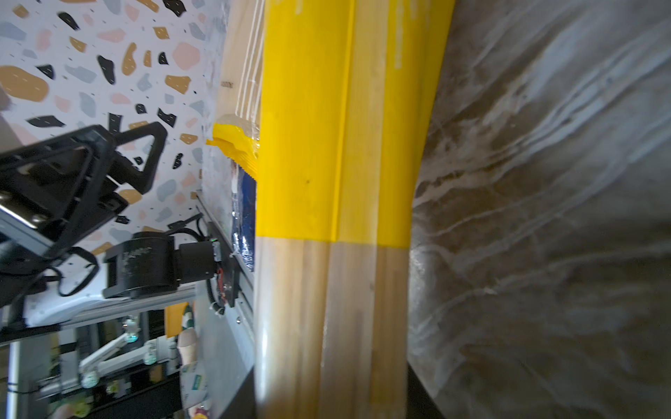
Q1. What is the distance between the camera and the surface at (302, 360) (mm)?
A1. 61mm

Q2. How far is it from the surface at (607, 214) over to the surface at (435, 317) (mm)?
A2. 71mm

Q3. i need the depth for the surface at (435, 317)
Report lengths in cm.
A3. 11.2cm

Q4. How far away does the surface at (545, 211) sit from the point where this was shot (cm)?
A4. 8.0cm

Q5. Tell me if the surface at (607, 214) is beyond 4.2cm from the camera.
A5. yes

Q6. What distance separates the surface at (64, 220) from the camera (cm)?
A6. 16.4cm

